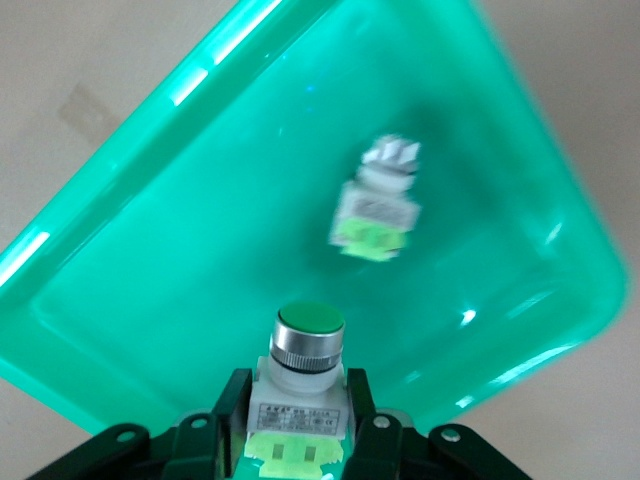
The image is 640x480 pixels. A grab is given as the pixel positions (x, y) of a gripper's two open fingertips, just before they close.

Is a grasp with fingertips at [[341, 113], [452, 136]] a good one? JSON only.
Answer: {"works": false, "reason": "misses"}

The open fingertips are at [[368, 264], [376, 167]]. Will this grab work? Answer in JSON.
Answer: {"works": false, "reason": "finger_hits_object"}

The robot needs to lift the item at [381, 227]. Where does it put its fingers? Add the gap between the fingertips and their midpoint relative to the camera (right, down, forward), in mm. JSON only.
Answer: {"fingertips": [[325, 186], [429, 210]], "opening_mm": 63, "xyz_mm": [32, -26, 224]}

